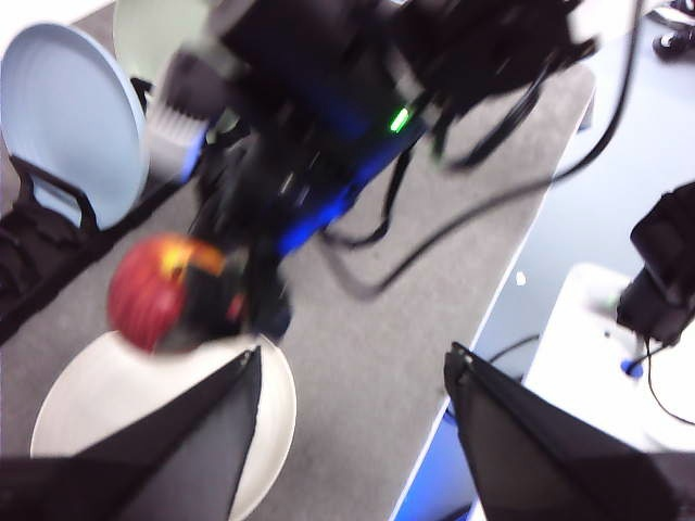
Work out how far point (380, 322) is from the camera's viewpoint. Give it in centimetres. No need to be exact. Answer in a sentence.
Looking through the camera, point (380, 322) is about 48 cm away.

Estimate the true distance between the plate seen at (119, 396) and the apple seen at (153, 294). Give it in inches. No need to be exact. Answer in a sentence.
The actual distance between the plate seen at (119, 396) and the apple seen at (153, 294) is close to 9 in.

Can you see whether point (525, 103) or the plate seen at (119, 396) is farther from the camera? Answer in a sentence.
Of point (525, 103) and the plate seen at (119, 396), the more remote from the camera is the plate seen at (119, 396).

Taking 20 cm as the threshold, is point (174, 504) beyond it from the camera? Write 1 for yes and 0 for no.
0

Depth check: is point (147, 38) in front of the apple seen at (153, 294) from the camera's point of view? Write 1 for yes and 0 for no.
0

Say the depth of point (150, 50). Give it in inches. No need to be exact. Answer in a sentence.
The depth of point (150, 50) is 23 in.

